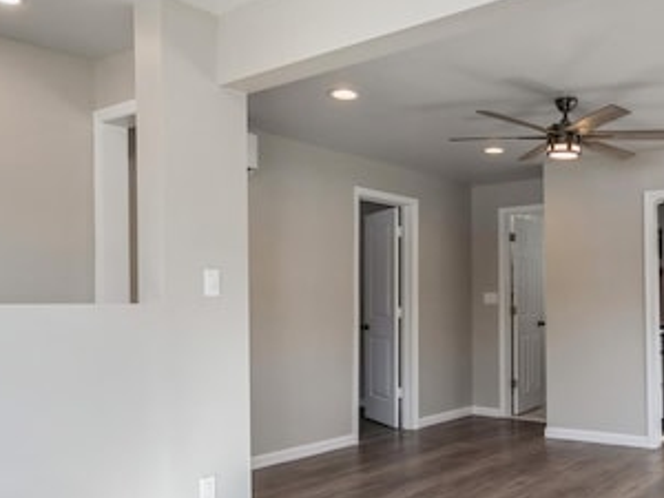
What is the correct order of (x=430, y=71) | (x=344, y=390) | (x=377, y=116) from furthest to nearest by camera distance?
(x=344, y=390), (x=377, y=116), (x=430, y=71)

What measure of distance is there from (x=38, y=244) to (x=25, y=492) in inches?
61.7

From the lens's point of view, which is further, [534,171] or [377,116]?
[534,171]

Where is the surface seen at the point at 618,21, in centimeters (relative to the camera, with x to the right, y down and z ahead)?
(128, -101, 296)

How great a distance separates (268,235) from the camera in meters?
5.29

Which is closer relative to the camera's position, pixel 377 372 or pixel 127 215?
pixel 127 215

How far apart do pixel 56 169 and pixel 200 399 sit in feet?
5.25

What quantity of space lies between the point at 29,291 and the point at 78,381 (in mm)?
1173

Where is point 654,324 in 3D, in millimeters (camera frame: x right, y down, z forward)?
(2564, 595, 5053)

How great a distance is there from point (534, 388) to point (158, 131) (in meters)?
5.43

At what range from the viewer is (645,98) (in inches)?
158

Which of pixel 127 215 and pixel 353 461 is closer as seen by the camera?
pixel 127 215

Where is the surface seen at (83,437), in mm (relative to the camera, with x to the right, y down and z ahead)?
(-949, 743, 2784)

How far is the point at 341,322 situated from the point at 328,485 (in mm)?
1650

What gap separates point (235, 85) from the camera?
131 inches

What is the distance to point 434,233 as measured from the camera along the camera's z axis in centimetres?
672

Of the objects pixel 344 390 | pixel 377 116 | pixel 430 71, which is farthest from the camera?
pixel 344 390

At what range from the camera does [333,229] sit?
5745 millimetres

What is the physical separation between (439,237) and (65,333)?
4534 millimetres

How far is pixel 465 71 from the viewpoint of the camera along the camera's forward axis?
12.2 feet

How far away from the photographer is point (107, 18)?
349 cm

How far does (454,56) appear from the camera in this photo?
3.50 metres

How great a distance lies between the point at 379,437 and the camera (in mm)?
5982
